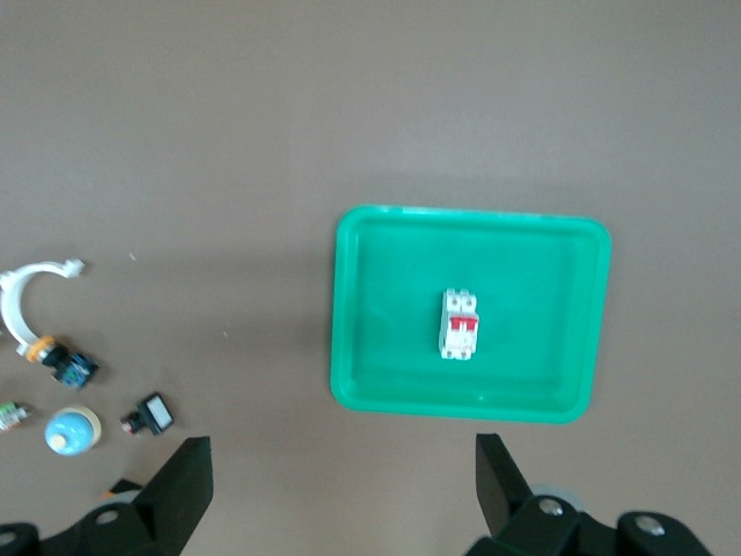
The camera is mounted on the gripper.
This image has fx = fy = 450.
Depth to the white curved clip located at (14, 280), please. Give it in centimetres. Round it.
Around 59cm.
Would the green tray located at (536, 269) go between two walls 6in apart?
No.
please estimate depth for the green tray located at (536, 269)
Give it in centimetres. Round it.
Around 57cm.
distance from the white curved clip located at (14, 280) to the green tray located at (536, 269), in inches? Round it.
Around 27in.
